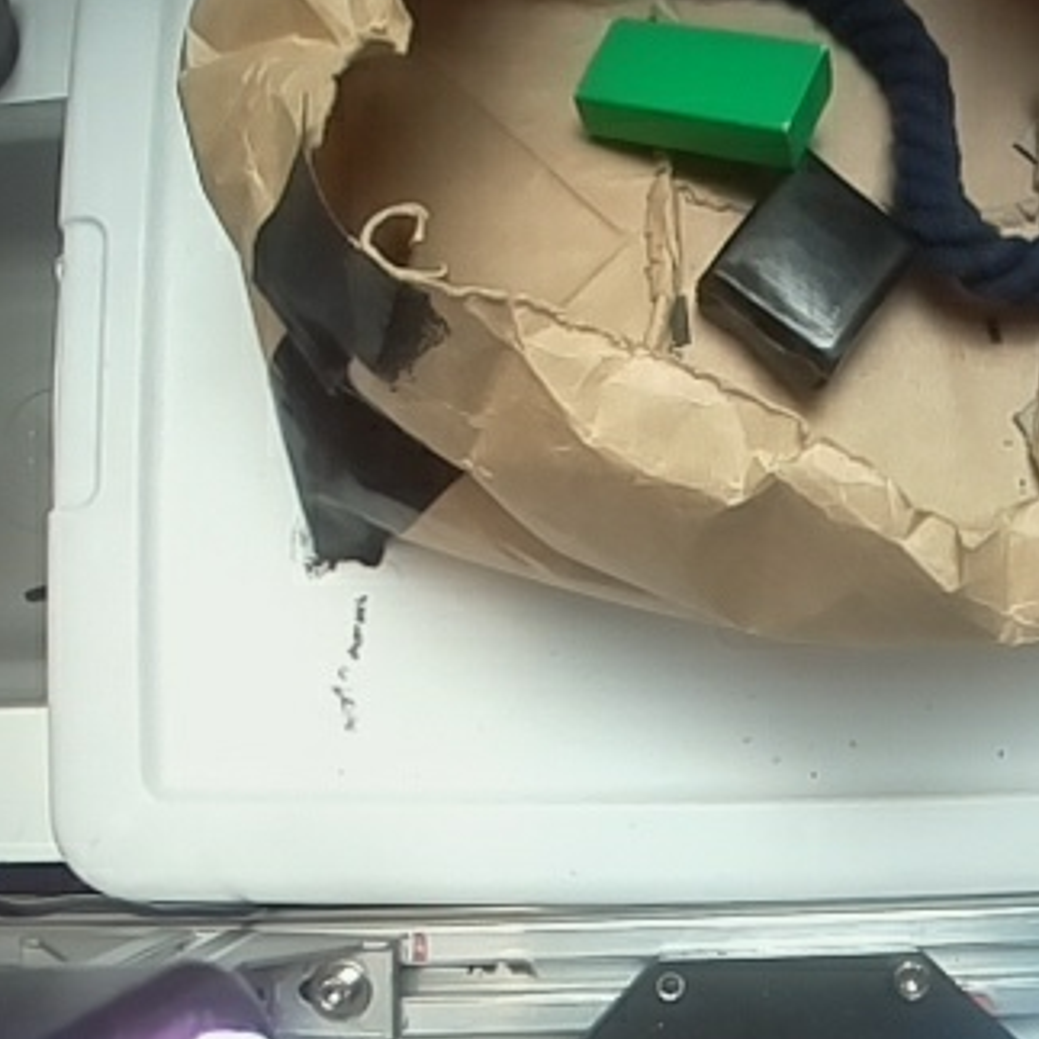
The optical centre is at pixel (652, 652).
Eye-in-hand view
**Relative to the camera, where is the round brown paper nest? Axes are x right, y down, z forward; units are cm.**
(1.4, -2.1, 17.9)

